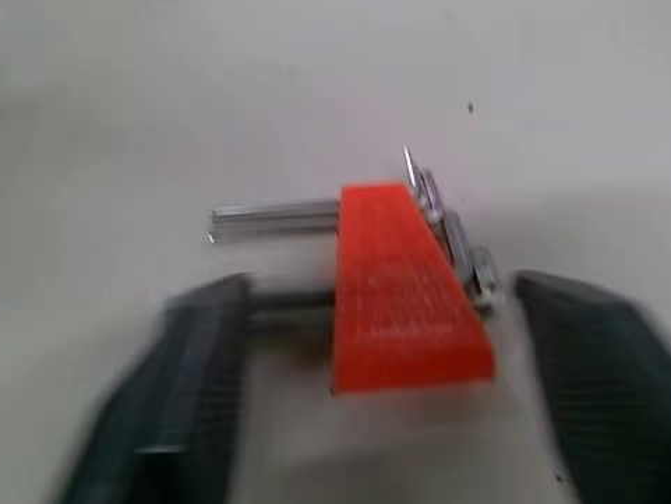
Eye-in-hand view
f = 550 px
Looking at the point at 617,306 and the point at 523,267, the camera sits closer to the point at 617,306.
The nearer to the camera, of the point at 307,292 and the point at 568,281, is the point at 568,281.
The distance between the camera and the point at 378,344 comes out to 9.4 centimeters.
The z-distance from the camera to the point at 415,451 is 9.6 centimeters.
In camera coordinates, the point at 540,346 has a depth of 8.9 centimeters.
